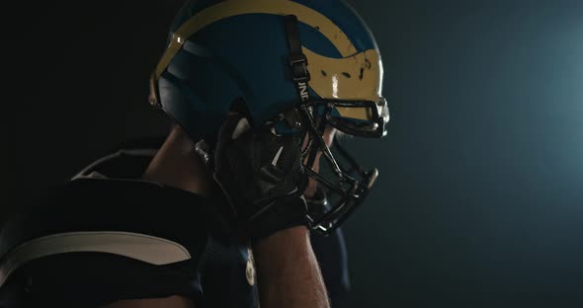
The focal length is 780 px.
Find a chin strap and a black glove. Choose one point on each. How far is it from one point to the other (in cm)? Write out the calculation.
Chin strap: pixel (297, 58), depth ≈ 98.4 cm
Black glove: pixel (261, 177), depth ≈ 94.4 cm
Difference in the image plane ≈ 15.5 cm
Depth difference = 98.4 - 94.4 = 4.0 cm
Straight-line distance = √(difference in the image plane² + depth difference²) = √(15.5² + 4.0²) = 16.0 cm
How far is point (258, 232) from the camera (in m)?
0.946
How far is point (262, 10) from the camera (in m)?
1.008
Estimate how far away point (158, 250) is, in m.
0.846
